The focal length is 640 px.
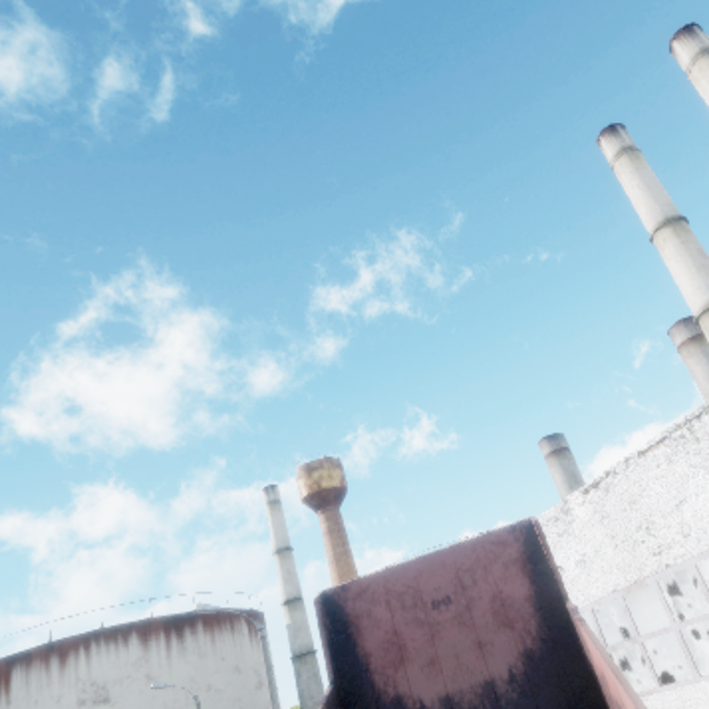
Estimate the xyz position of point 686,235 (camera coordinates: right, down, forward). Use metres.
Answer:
(19.62, -6.97, 35.26)

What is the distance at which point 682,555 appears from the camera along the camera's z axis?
536 inches

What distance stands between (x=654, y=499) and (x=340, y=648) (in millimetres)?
9716

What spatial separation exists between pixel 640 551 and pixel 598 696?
29.4 ft

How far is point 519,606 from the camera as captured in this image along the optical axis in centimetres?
771

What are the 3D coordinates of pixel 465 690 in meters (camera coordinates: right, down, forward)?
(1.38, 4.09, 7.42)

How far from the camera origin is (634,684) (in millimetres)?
26802

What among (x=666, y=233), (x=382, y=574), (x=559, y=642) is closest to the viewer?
(x=559, y=642)

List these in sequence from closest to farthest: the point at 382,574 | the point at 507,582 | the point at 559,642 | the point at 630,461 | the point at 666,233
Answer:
the point at 559,642 < the point at 507,582 < the point at 382,574 < the point at 630,461 < the point at 666,233

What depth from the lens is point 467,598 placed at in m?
7.95

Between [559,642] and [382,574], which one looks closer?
[559,642]

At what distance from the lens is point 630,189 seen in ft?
126

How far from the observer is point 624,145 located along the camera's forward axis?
39.4 meters

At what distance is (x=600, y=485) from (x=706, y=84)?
2866 cm

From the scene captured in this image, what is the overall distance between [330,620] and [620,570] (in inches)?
403

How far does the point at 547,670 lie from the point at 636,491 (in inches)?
353

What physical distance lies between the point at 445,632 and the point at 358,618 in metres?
1.17

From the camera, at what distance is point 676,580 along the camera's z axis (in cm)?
3082

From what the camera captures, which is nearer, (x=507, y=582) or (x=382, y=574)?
(x=507, y=582)

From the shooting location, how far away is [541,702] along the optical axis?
280 inches

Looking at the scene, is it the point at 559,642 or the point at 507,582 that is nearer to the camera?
the point at 559,642

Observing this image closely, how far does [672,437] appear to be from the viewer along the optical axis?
13.9 meters

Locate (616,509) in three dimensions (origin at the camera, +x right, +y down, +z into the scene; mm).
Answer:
(6827, 4043, 15467)
